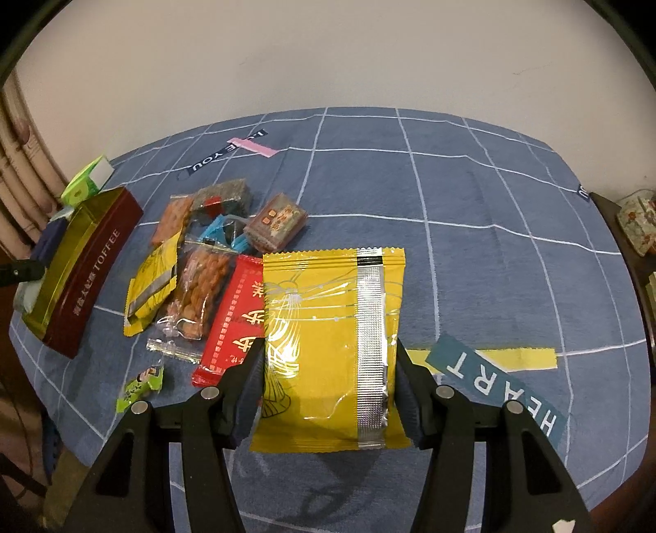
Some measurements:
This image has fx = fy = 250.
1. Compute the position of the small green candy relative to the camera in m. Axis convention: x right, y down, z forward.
(-0.138, 0.081, 0.140)
